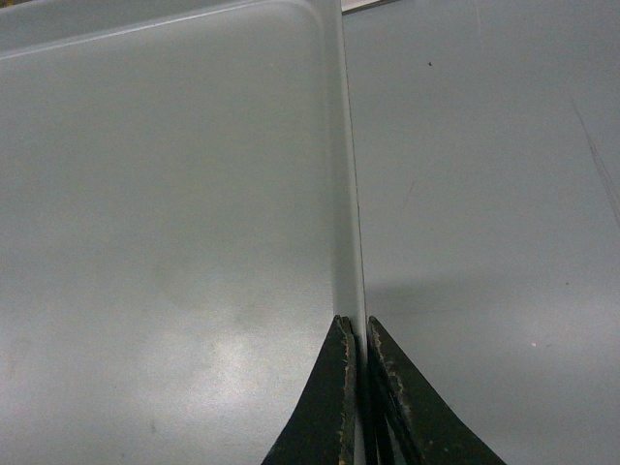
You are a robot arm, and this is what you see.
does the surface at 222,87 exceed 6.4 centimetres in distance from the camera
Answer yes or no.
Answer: yes
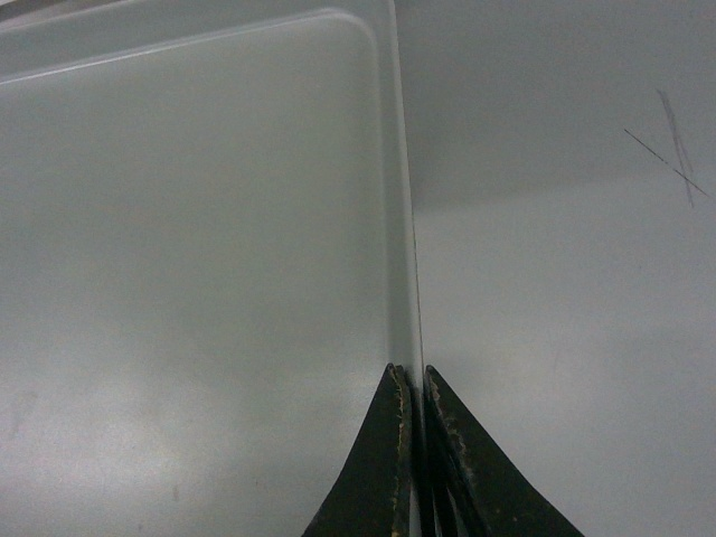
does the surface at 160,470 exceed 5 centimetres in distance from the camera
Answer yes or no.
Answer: yes
